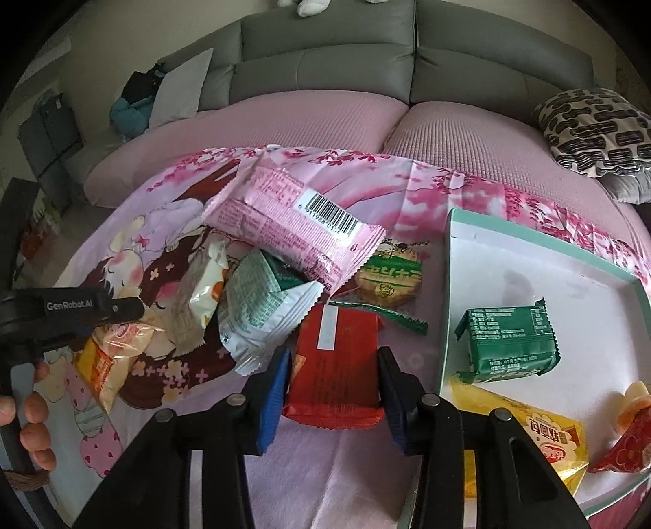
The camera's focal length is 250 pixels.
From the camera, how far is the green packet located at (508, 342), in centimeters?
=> 11.8 cm.
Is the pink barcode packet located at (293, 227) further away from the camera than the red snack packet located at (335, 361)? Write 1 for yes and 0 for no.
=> 1
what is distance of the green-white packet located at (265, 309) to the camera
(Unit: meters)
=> 0.131 m.
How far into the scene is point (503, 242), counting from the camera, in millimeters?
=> 187 mm.
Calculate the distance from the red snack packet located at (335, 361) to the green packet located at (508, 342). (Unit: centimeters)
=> 10.3 cm.
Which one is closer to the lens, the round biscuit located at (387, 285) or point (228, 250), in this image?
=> The round biscuit located at (387, 285).
